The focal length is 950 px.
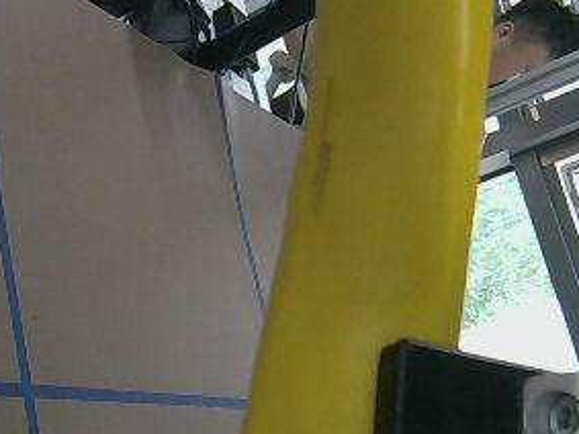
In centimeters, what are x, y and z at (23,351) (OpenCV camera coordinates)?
(-19.1, 9.5, 66.3)

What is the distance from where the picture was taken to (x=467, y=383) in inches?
7.54

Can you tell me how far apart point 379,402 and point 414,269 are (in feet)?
0.094

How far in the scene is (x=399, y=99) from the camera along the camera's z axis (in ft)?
0.630

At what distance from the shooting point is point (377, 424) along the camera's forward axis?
0.192 metres

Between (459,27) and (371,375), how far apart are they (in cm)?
7.0

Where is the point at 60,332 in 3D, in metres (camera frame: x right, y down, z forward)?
(-0.174, 0.088, 0.708)

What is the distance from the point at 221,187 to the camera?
41.53 inches

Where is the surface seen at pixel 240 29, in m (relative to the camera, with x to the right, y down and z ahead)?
(-0.064, -0.237, 1.241)

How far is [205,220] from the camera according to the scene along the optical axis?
3.254 ft

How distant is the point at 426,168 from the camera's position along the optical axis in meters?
0.201

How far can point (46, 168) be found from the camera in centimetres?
77.1

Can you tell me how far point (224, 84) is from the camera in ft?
3.810

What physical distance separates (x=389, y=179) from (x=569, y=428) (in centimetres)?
6.1

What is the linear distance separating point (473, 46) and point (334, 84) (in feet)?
0.090

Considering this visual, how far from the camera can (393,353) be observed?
194mm
